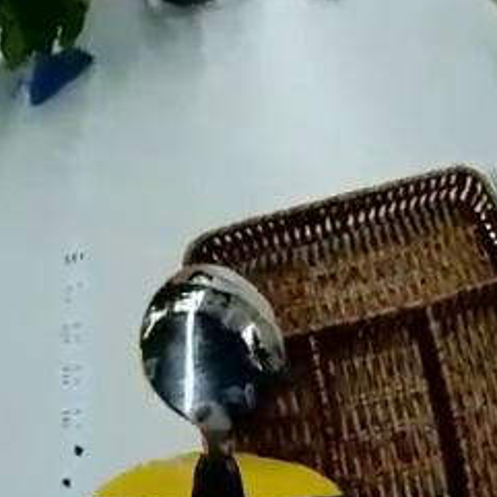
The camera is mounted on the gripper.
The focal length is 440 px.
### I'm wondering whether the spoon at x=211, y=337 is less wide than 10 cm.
yep

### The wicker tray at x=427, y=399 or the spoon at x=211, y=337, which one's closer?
the spoon

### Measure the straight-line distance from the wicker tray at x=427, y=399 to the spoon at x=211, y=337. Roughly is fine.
~23 cm

